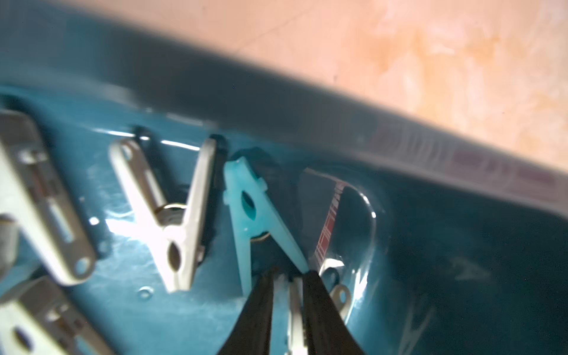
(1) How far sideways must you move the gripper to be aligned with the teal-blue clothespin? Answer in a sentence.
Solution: It comes to 1.2 centimeters left.
